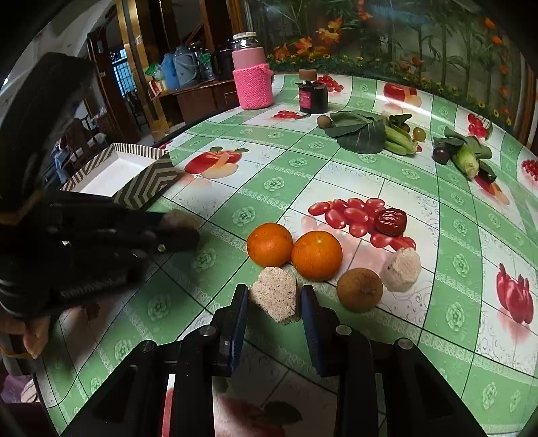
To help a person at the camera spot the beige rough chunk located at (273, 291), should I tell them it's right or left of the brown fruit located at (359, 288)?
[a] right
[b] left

b

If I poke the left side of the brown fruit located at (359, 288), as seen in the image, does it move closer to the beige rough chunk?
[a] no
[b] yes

a

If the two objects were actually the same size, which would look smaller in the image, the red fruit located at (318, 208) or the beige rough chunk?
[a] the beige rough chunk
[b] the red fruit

b

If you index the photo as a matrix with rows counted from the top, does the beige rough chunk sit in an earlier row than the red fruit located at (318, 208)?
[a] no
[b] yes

a

